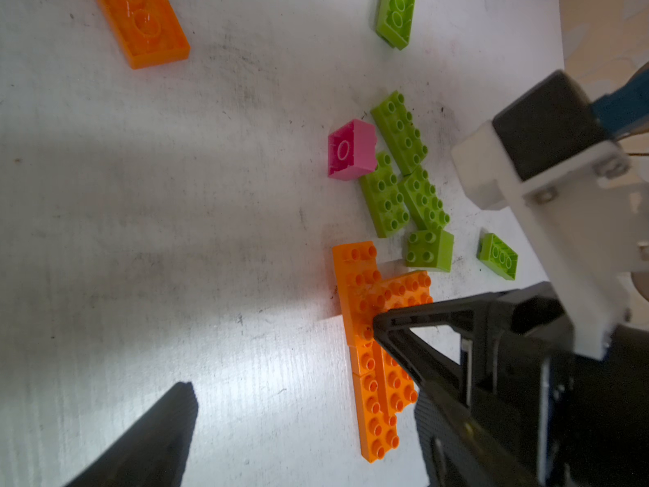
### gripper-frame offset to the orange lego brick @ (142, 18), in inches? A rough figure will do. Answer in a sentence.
Measured from the fingertips in the tool frame, the orange lego brick @ (142, 18) lies 3 in to the left, 5 in up and 4 in forward.

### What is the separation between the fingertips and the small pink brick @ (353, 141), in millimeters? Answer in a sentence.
From the fingertips, the distance to the small pink brick @ (353, 141) comes to 149 mm.

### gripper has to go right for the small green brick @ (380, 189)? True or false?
True

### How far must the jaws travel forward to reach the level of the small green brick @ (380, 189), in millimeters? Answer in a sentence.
The remaining forward travel before the fingers are even with the small green brick @ (380, 189) is 156 mm.

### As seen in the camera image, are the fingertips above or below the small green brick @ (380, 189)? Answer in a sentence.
The fingertips appear below the small green brick @ (380, 189) in the camera image.

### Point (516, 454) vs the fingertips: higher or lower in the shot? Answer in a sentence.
Point (516, 454) is lower in the shot.

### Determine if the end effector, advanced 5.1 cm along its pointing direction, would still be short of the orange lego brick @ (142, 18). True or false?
True

